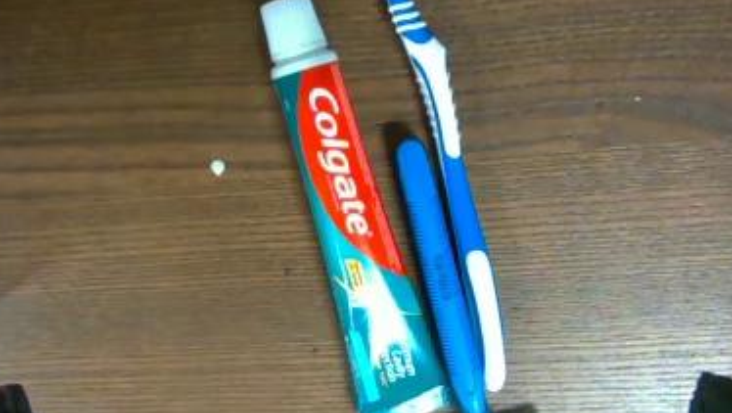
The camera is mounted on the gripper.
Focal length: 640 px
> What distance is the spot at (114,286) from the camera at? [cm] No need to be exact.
23 cm.
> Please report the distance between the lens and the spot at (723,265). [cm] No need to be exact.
21 cm.
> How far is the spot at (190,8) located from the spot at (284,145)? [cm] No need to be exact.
6 cm.
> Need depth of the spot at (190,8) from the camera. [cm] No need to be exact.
21 cm.
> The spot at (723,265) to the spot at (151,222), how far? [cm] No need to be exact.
19 cm.
